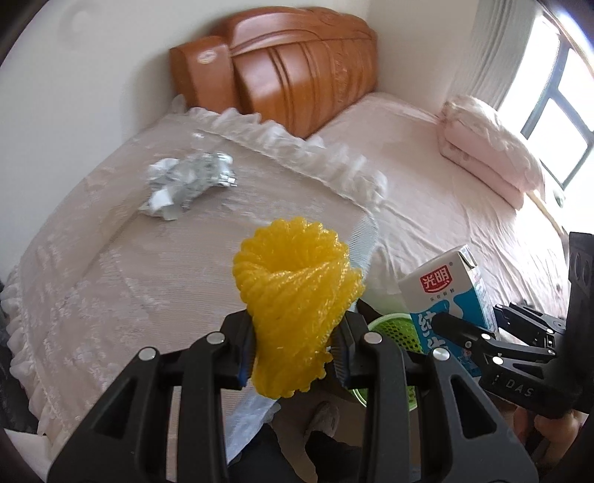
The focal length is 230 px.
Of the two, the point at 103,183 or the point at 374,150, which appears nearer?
the point at 103,183

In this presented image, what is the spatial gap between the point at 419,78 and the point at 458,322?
1773mm

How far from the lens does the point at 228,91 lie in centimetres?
50.7

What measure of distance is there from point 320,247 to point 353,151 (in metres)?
0.904

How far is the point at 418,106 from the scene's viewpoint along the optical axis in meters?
1.316

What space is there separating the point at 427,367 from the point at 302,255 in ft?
0.270

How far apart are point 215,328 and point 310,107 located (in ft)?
2.830

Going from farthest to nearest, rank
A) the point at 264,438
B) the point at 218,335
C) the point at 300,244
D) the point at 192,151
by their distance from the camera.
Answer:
the point at 264,438, the point at 192,151, the point at 300,244, the point at 218,335

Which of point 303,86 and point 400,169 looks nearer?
point 303,86

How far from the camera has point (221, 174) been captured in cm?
29.5

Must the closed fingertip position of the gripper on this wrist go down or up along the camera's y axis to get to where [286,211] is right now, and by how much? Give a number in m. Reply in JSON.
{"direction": "up", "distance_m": 0.078}

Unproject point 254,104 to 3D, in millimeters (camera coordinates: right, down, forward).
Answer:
(-109, -397, 567)

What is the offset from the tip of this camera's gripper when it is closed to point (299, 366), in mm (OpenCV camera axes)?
(3, 18, -44)

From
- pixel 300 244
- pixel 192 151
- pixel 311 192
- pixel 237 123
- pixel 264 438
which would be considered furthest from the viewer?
pixel 264 438

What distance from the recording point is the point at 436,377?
2.13 inches

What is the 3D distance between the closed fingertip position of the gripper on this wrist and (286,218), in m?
0.192

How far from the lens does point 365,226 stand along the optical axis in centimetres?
31.8

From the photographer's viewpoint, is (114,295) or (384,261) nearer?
(114,295)

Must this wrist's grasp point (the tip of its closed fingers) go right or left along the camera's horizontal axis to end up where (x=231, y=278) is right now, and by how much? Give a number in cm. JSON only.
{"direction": "left", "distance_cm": 7.2}

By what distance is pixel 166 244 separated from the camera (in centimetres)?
28.2

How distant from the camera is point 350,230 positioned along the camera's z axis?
0.306 meters

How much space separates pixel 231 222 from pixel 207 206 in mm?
52

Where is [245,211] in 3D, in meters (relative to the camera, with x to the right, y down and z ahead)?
(-0.067, -0.043, 0.315)

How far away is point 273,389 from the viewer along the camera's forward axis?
8.8 centimetres

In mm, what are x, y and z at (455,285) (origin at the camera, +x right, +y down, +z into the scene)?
(116, 30, 131)

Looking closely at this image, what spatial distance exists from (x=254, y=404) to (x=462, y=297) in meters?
0.246

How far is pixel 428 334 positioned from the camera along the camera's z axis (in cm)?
15.4
